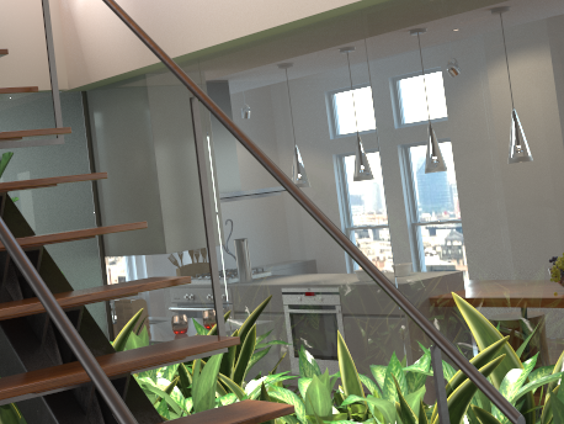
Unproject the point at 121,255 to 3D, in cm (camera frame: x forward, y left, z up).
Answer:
(624, 92, -25)

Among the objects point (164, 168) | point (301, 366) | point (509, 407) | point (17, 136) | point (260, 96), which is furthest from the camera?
point (164, 168)

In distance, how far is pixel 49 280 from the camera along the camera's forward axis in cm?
313

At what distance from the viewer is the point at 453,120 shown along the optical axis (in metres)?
4.21

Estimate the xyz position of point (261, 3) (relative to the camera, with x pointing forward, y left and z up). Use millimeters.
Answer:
(4794, 90, 926)

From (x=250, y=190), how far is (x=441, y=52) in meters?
1.38

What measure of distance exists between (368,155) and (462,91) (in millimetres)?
584

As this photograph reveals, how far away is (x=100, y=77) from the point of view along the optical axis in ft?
19.5

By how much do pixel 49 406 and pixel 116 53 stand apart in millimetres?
3329

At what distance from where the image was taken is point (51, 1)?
6.18 meters

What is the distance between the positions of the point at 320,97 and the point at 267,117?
1.27ft

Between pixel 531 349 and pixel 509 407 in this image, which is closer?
pixel 509 407

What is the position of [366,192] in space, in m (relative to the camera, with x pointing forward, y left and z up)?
(4.63, -0.36, 0.08)

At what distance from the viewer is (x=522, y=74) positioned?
3.93 m

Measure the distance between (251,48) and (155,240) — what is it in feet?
4.44

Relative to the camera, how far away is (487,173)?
411 centimetres

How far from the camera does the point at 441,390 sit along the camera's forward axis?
2.43 metres

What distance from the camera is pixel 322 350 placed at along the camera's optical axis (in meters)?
4.97

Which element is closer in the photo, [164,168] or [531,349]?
[531,349]

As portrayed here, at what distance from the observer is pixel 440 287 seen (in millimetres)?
4368

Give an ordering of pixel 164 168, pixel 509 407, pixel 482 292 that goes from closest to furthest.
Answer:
pixel 509 407 → pixel 482 292 → pixel 164 168

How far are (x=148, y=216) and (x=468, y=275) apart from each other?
2.26m

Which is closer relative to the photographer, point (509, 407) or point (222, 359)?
point (509, 407)
